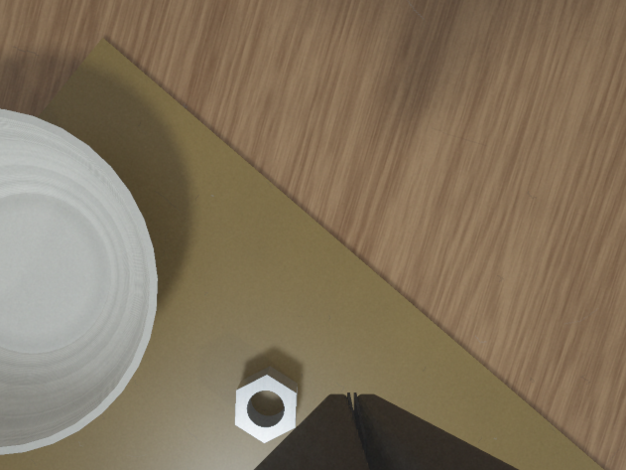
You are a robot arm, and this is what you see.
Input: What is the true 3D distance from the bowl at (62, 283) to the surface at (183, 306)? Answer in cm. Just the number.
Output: 5.3
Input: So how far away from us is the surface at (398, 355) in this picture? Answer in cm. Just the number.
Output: 25.3
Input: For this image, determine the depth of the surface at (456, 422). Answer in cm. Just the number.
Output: 25.4
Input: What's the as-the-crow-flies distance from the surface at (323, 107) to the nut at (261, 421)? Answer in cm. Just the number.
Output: 14.0
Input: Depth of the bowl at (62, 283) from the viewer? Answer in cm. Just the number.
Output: 25.0
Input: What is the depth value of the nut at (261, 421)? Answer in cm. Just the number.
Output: 24.7
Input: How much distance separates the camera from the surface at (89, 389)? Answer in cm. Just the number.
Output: 23.2
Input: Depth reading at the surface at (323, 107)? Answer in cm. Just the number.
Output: 25.0
